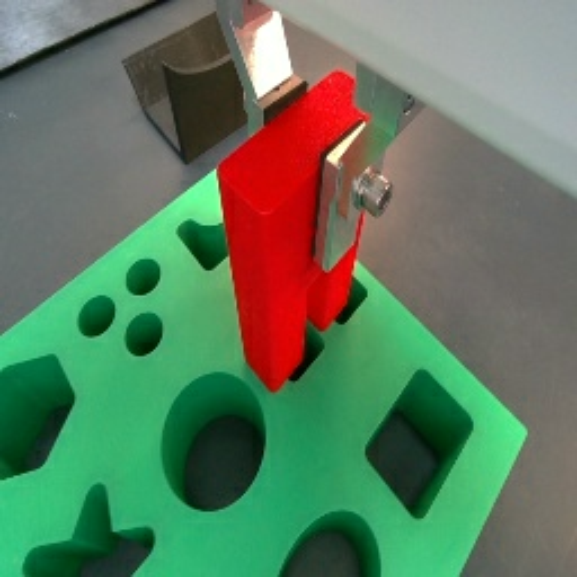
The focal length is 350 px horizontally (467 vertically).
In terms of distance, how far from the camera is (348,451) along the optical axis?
0.570 ft

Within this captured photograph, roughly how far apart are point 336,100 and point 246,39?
3.6cm

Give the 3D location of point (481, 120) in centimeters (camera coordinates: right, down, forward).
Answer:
(3.7, -2.4, 6.5)

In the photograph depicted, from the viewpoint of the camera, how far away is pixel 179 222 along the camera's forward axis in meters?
0.239

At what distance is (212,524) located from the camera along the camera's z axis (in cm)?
16.0

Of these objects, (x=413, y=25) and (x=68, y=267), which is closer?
(x=413, y=25)

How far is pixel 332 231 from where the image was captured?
0.127 meters

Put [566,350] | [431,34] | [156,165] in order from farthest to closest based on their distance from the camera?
[156,165] → [566,350] → [431,34]

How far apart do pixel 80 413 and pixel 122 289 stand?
5.9 centimetres

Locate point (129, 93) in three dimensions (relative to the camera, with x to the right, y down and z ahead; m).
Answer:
(-0.168, -0.163, 0.386)

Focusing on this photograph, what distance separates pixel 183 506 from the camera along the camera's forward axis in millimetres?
162

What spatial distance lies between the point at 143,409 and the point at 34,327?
0.262ft

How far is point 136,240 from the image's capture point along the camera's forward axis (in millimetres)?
232

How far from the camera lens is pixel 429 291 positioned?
27.5 cm

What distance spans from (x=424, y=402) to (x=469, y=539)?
61mm

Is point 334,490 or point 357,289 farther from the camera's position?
point 357,289

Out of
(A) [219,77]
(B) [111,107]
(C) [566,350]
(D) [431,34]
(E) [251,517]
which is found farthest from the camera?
(B) [111,107]

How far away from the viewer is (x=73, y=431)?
0.581 feet

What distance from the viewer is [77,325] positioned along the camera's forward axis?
0.204 meters

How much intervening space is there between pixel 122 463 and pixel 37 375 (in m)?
0.077

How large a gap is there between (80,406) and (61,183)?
0.690 feet

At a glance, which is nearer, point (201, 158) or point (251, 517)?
point (251, 517)

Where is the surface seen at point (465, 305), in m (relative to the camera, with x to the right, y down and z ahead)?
(0.141, 0.008, 0.270)
